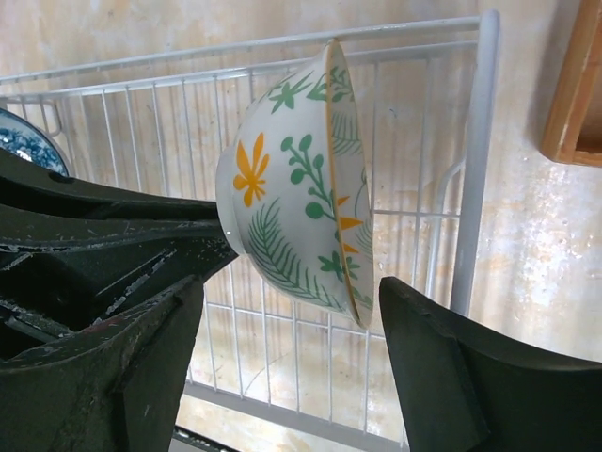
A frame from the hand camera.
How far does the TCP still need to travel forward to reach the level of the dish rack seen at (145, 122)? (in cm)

~20.4 cm.

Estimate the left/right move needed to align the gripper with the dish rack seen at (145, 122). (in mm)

Left by 135 mm.

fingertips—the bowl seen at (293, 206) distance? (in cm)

~4.3 cm.

